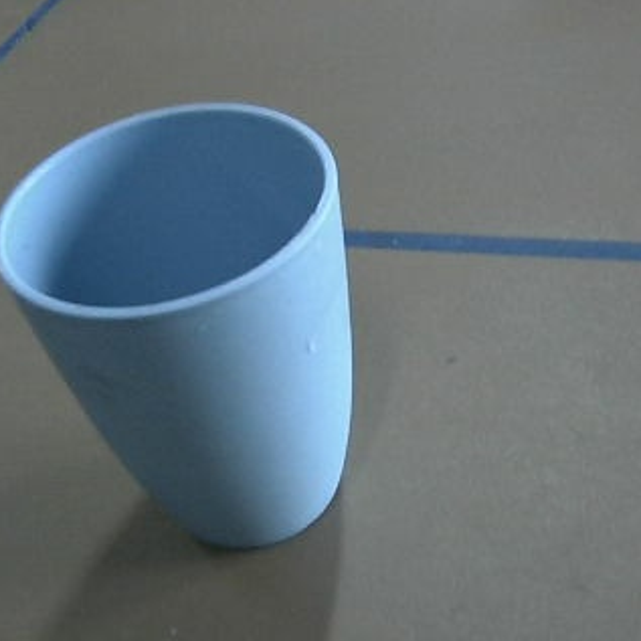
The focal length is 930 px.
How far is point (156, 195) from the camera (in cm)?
25.0
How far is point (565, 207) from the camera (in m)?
0.354
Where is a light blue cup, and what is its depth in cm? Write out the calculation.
Location: (170, 249)
Endpoints: (155, 113), (197, 537)
Size in pixels = √((197 − 155)² + (537 − 113)²) = 426 px
Actual size ≈ 11.5 cm
Depth = focal length × actual size ÷ size in pixels = 930 × 11.5 ÷ 426 = 25.1 cm
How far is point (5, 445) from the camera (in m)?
0.313
